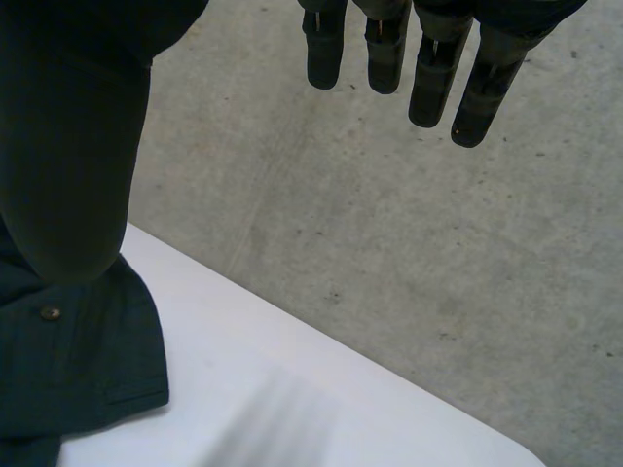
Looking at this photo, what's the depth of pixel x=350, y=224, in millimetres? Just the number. 693
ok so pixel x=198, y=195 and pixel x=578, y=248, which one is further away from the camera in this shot pixel x=198, y=195
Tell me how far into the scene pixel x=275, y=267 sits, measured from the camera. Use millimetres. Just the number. 740
